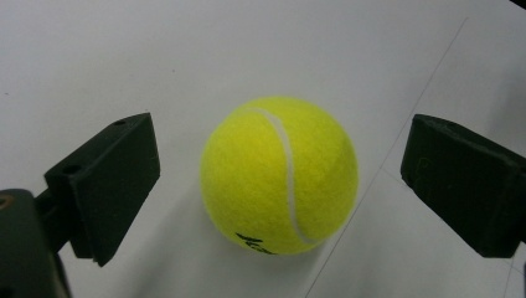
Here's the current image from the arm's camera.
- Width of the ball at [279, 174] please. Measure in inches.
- About 2.3 inches
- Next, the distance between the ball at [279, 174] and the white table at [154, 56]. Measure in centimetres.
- About 12.8 centimetres
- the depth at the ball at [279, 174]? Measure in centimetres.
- About 8.6 centimetres
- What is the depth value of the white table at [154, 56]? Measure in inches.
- About 6.6 inches
